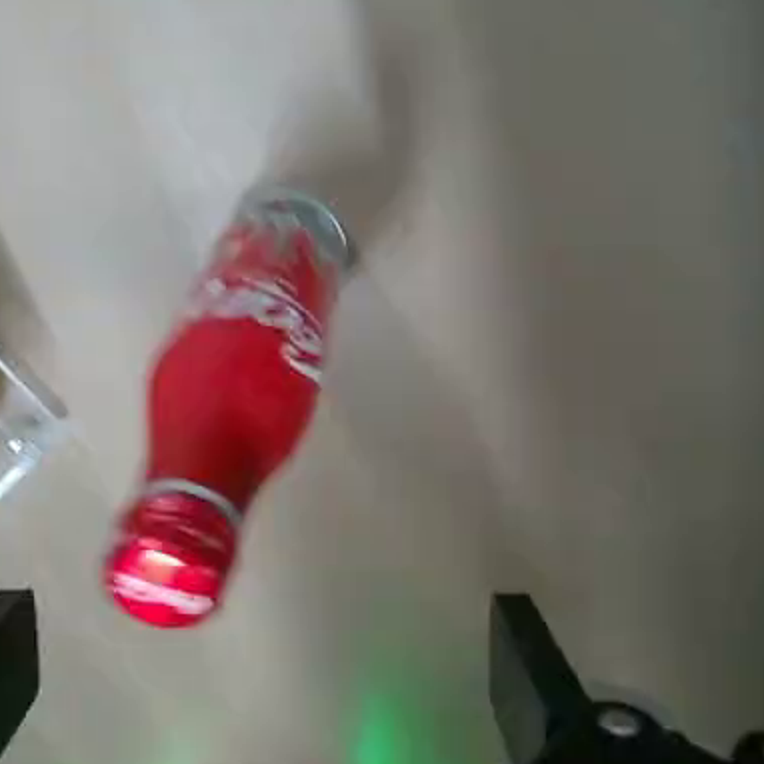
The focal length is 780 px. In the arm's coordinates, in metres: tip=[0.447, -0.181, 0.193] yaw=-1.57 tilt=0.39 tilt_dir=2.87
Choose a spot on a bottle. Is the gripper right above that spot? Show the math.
Bottle: at (241, 361)
Spot straight below the gripper: (315, 393)
Gap right in the image ≈ -0.020 m
Gap up in the image ≈ 0.015 m
Image right, in the arm's axes = (cos(yaw), sin(yaw)) = (cos(-1.57), sin(-1.57)) = (0.001, -1.000)
Image up, in the arm's axes = (-sin(yaw), cos(yaw)) = (1.000, 0.001)
Move = gap right × image right + gap up × image up = -0.020 × (0.001, -1.000) + 0.015 × (1.000, 0.001) = (0.015, 0.020) m
Target = tip + move = (0.447, -0.181) + (0.015, 0.020) = (0.462, -0.161) m
Distance to move = √(0.015² + 0.020²) = 0.025 m
Lined up (within 0.02 m)? 0.025 ≥ 0.02, so no
